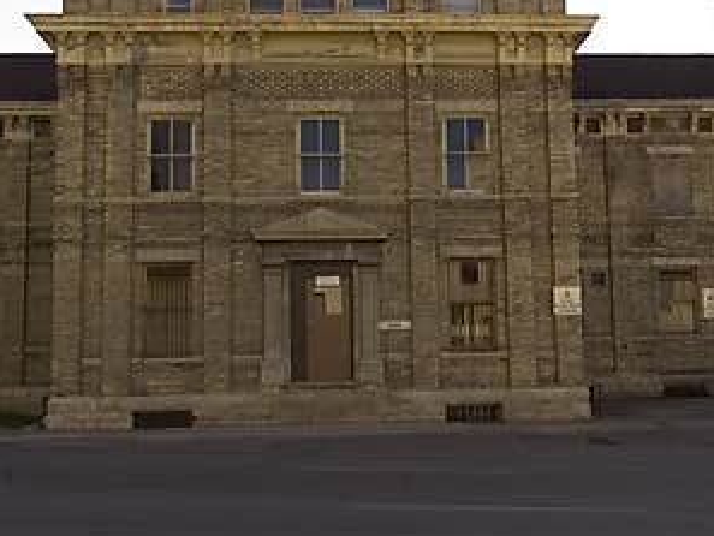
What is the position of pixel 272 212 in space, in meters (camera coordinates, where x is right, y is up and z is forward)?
(-1.77, 1.22, 23.08)

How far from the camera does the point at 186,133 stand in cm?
2335

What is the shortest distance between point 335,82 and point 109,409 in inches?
326

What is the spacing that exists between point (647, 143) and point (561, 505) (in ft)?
68.3

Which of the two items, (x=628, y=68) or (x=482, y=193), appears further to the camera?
(x=628, y=68)

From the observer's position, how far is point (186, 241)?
22979 mm

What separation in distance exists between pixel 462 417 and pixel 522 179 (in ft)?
17.2

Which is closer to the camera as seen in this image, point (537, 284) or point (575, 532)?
point (575, 532)

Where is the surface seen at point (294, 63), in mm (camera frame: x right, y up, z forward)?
(-1351, 4491, 23380)

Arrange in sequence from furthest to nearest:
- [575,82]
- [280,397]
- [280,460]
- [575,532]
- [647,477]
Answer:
[575,82], [280,397], [280,460], [647,477], [575,532]

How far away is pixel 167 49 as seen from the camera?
76.5 ft

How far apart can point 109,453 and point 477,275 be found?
923cm

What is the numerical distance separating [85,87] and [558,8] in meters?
10.5

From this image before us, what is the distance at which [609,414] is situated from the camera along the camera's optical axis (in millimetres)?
23993

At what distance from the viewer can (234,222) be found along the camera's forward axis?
23.0 meters

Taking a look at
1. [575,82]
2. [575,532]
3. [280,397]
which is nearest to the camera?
[575,532]

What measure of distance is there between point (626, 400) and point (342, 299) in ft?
30.6

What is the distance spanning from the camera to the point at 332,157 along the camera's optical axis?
23.3 m

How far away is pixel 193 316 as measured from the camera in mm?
22948

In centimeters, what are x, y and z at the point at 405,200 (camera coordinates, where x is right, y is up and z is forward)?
(105, 148, 2314)

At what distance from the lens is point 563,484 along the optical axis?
1263cm

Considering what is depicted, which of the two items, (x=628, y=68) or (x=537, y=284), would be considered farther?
(x=628, y=68)

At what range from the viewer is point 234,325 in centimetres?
2277
